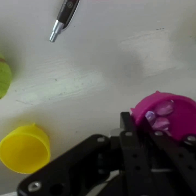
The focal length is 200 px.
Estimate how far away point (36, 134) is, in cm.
23.9
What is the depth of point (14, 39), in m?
0.213
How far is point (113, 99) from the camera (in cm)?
25.1
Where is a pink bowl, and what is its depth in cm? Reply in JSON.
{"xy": [190, 114], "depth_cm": 17.0}
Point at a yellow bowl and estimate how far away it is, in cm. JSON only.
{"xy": [24, 152], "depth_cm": 25.4}
